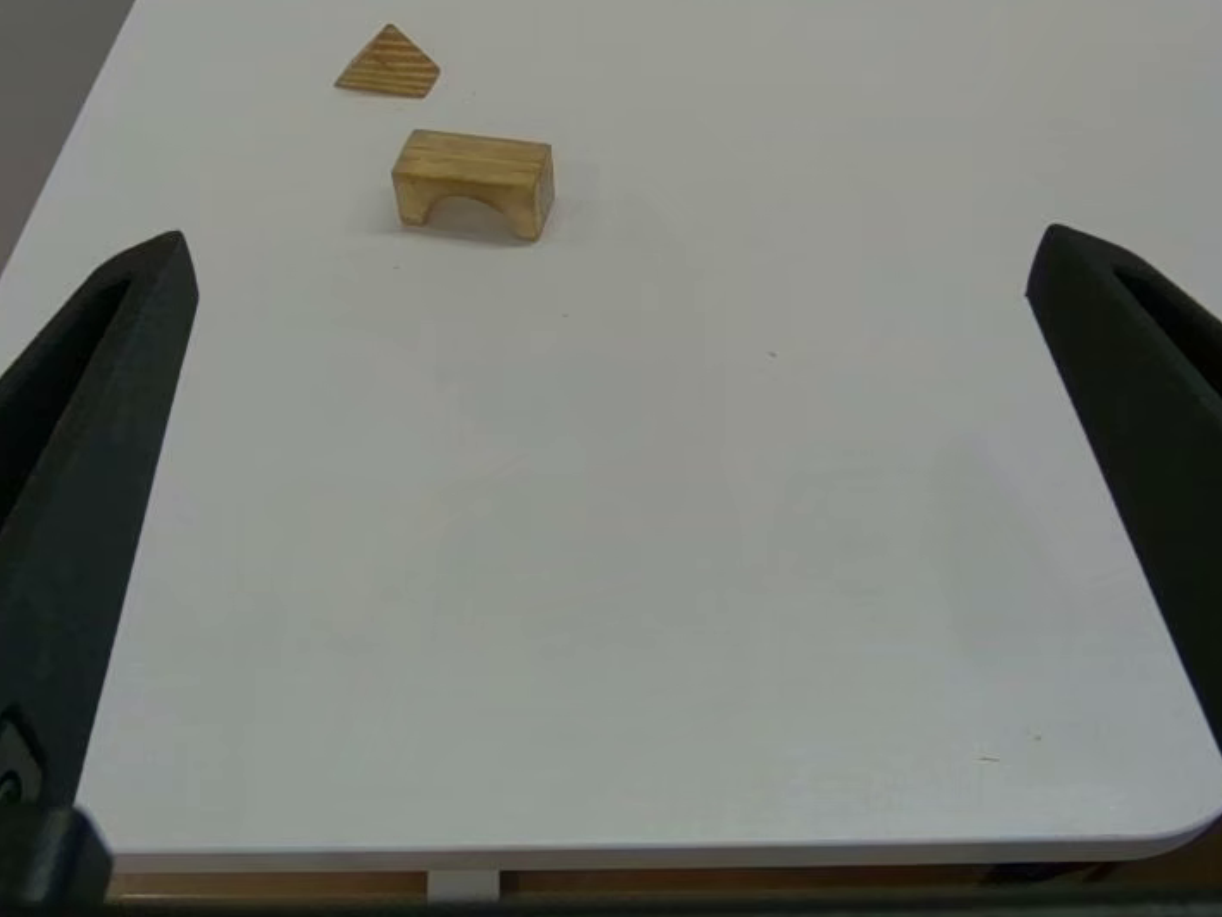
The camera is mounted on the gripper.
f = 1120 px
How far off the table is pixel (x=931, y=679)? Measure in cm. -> around 0.0cm
